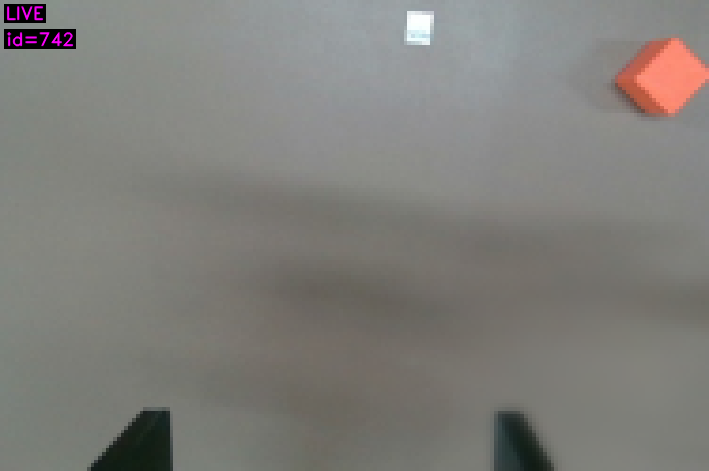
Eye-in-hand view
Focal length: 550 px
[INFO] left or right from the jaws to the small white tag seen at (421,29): right
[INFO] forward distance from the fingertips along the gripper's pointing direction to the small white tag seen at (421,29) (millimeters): 382
